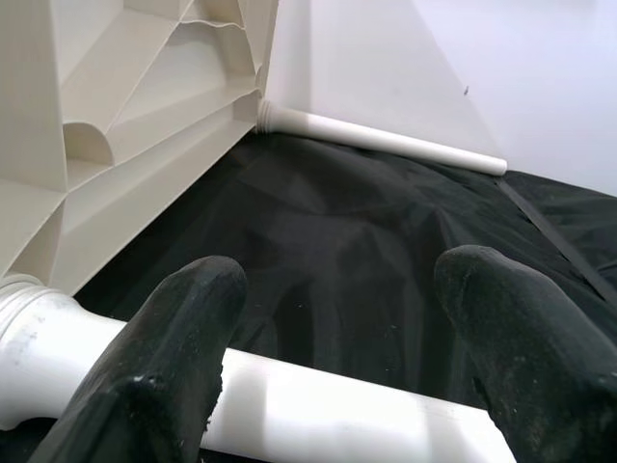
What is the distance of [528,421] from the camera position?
0.212ft

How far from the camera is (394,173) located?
501 millimetres

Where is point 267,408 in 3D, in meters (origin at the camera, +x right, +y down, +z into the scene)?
(-0.016, 0.071, 0.151)

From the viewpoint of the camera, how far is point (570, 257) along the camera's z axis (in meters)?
0.376

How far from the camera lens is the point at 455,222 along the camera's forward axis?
361mm

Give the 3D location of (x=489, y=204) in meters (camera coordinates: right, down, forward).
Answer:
(0.211, -0.027, 0.454)

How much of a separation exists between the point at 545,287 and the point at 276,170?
1.171 feet

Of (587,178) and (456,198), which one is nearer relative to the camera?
(456,198)

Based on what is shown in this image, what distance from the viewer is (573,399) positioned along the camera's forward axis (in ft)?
0.184

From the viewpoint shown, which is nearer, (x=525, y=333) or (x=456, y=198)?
(x=525, y=333)

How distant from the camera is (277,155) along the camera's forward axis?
47.1cm

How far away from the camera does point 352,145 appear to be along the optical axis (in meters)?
0.609

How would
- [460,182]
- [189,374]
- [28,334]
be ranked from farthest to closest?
[460,182] > [28,334] > [189,374]

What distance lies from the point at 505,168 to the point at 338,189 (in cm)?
35.2

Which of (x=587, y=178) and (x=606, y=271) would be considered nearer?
(x=606, y=271)

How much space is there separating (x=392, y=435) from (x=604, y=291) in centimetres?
29.2

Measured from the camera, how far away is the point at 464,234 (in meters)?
0.341

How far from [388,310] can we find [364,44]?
480mm

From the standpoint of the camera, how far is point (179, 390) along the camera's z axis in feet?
0.199

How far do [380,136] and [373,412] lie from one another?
511 mm

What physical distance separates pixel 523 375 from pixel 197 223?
0.790 ft

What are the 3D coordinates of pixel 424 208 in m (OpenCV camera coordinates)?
(0.109, -0.017, 0.367)

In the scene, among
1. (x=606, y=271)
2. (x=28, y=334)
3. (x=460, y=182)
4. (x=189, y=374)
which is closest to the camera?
(x=189, y=374)
